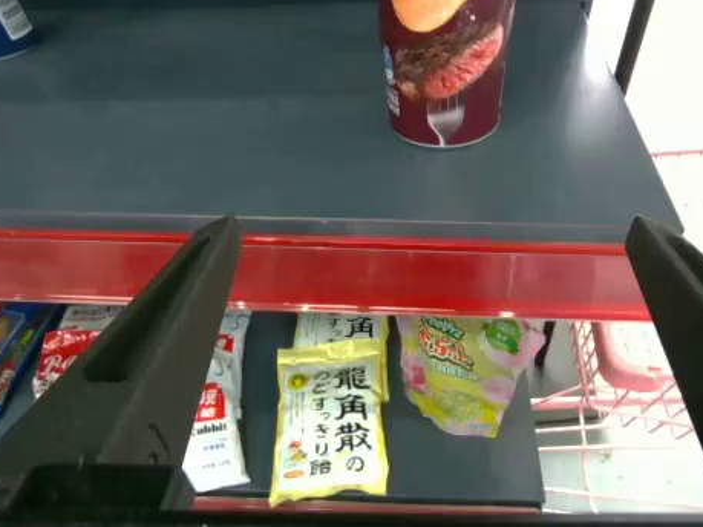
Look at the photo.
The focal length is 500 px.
Q1. Please compute the straight-line distance between the pale green pouch seen at <463, 376> and the yellow packet seen at <333, 420>. Measure in m.
A1. about 0.16 meters

Q2. Could you tell me whether the yellow packet seen at <333, 420> would fit into a gap 0.24 meters wide? Yes or no?
A2. yes

Q3. What's the end-to-end length of the yellow packet seen at <333, 420> (m)?
A3. about 0.18 meters

Q4. How far back from the lens is the yellow packet seen at <333, 420> (m)?
A4. about 0.57 meters

